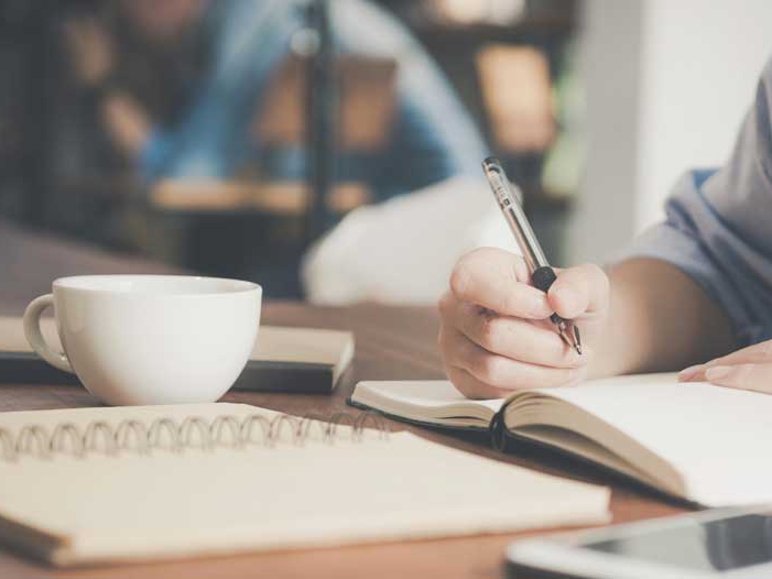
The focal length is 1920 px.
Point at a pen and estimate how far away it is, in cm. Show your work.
Pixel: (528, 244)
Edge pixels: (488, 157), (580, 353)
Apparent size = √((580 − 488)² + (353 − 157)²) = 217 px
Physical size ≈ 10.0 cm
Distance from the camera = focal length × physical size / apparent size = 1920 × 10.0 / 217 = 88.5 cm
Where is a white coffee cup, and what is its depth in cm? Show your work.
Pixel: (149, 334)
Edge pixels: (24, 330), (257, 336)
Apparent size = √((257 − 24)² + (336 − 330)²) = 233 px
Physical size ≈ 9.6 cm
Distance from the camera = focal length × physical size / apparent size = 1920 × 9.6 / 233 = 79.1 cm
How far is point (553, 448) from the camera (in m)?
0.751
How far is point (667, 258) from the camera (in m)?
1.110
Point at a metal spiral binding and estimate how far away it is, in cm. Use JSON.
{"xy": [147, 435], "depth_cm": 68.0}
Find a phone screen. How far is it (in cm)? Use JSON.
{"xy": [740, 539], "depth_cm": 60.5}
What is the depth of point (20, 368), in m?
0.905
